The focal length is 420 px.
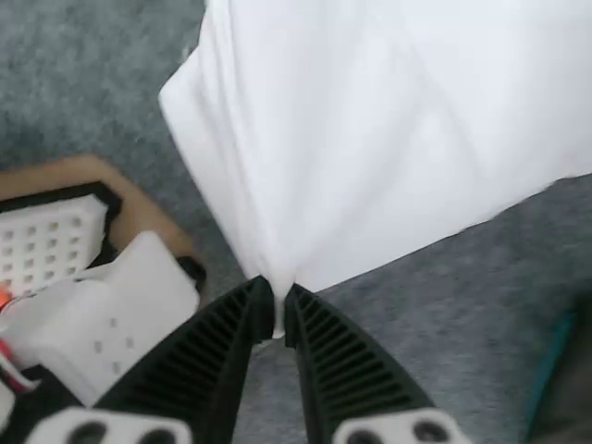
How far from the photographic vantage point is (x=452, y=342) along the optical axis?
233 mm

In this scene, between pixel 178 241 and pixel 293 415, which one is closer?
pixel 178 241

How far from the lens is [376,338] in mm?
231

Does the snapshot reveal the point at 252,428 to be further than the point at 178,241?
Yes

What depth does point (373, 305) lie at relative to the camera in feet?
0.729

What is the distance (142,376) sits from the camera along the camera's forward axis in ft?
0.285

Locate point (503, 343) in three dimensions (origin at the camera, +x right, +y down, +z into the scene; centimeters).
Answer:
(11.1, 6.7, 23.3)

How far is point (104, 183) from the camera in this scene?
198 millimetres

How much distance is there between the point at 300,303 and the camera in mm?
119

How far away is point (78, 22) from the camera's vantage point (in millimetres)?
166

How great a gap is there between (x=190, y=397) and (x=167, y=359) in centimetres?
1.2

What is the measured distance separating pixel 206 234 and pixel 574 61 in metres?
0.177

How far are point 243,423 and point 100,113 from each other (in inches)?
7.68

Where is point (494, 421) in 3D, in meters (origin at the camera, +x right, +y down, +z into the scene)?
(0.117, 0.123, 0.259)

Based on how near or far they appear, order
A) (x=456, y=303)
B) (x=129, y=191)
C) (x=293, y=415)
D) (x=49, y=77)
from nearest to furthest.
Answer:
(x=49, y=77) → (x=129, y=191) → (x=456, y=303) → (x=293, y=415)

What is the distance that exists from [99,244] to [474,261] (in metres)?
0.185

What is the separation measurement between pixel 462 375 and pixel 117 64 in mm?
239

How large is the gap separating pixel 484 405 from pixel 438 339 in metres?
0.061

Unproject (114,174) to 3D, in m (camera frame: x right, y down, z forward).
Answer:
(-0.089, -0.023, 0.195)

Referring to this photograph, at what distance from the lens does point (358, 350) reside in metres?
0.099

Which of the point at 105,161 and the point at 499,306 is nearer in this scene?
the point at 105,161

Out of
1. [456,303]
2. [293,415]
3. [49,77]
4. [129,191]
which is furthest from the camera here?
[293,415]

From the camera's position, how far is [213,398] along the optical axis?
3.37 inches
